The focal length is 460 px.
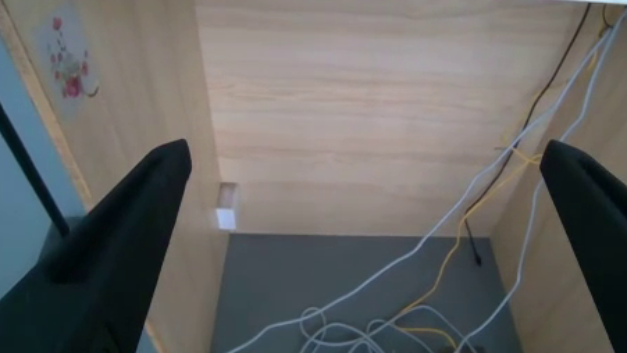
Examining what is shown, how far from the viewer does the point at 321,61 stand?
889 mm

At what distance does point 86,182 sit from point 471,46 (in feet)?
2.285

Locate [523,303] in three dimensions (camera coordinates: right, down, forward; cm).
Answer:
(49.9, 30.1, 109.7)

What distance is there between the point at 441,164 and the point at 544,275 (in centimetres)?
32.7

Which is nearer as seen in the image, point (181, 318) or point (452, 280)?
point (181, 318)

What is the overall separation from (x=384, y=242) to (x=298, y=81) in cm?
54.2

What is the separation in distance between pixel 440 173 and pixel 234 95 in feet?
1.659

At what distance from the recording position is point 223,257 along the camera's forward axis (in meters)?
1.193

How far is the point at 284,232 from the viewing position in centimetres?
126.3

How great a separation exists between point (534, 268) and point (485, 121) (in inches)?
13.92

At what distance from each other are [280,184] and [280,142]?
0.132 metres

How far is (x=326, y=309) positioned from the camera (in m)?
1.144

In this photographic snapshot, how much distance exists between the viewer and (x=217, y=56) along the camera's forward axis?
2.891ft

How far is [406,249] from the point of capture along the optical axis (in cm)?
124.8

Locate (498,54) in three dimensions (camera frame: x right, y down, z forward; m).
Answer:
(0.353, -0.227, 0.880)

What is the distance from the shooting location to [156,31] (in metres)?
0.625

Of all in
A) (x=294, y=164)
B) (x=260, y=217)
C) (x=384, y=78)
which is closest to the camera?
(x=384, y=78)

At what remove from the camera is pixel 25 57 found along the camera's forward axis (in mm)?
359

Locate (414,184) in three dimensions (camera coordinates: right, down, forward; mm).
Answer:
(251, 22, 1136)

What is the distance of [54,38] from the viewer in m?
0.387

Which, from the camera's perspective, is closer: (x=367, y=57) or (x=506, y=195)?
(x=367, y=57)

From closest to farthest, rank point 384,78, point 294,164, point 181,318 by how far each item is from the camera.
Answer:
point 181,318, point 384,78, point 294,164

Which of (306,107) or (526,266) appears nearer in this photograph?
(306,107)
